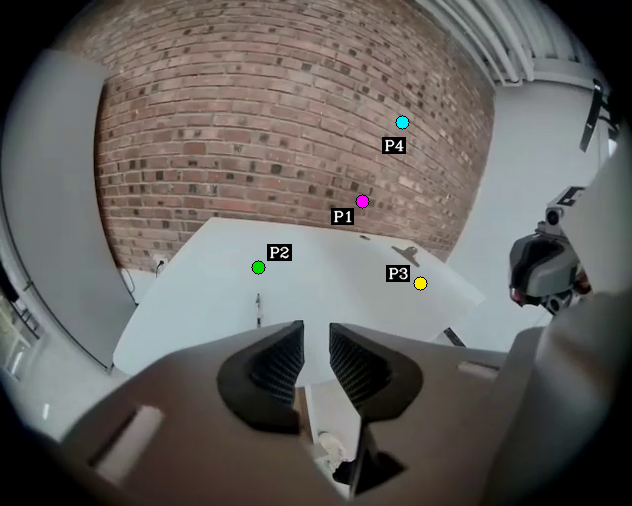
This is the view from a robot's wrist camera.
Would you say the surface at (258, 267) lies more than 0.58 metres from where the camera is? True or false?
False.
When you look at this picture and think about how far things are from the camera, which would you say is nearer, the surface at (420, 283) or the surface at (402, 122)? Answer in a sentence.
Between the surface at (420, 283) and the surface at (402, 122), the one that comes first in depth is the surface at (420, 283).
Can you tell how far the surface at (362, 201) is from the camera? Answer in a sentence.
The camera's distance to the surface at (362, 201) comes out to 0.74 metres.
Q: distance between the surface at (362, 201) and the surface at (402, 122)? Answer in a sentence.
A string stretched from the surface at (362, 201) to the surface at (402, 122) would measure 0.49 metres.
